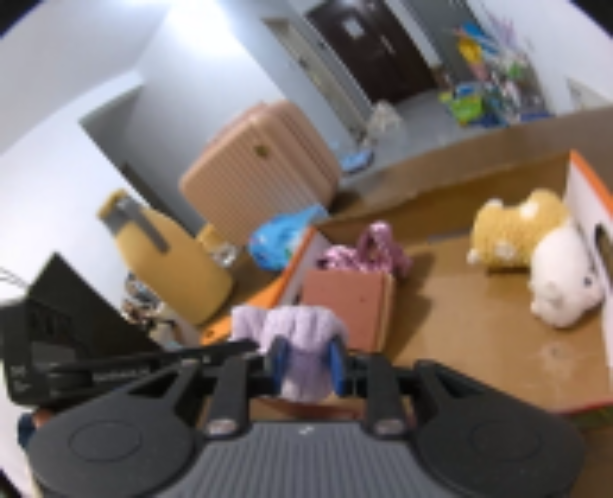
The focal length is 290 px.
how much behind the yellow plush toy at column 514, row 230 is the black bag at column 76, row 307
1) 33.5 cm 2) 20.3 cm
2
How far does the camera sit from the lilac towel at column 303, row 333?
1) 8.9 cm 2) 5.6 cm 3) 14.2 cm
3
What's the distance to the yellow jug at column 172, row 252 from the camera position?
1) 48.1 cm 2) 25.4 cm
1
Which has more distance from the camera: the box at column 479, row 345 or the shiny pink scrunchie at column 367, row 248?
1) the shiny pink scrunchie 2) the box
1
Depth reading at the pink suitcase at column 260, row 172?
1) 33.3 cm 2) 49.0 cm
2
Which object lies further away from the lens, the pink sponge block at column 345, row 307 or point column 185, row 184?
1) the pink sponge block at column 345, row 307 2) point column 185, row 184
2
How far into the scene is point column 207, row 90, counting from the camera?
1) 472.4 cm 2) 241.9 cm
2
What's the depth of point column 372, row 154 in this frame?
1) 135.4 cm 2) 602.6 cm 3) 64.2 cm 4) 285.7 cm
4
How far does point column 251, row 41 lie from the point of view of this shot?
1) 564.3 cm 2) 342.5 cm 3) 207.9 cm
3
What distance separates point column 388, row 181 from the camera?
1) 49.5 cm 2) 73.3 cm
1
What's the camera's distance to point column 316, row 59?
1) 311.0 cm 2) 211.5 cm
1
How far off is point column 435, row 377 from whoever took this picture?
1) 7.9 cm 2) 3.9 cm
1
